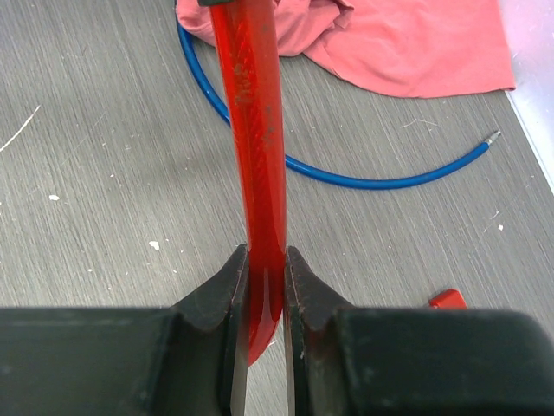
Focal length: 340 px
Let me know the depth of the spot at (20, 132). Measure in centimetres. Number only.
33.2
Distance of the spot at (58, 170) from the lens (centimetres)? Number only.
33.3
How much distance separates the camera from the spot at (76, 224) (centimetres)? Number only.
32.7
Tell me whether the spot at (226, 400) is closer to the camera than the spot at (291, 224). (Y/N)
Y
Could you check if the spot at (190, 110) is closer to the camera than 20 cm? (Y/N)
N
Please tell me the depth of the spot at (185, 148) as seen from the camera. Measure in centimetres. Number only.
36.5
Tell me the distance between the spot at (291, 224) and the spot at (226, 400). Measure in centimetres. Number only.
30.3
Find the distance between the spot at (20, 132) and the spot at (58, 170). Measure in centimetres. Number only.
5.3
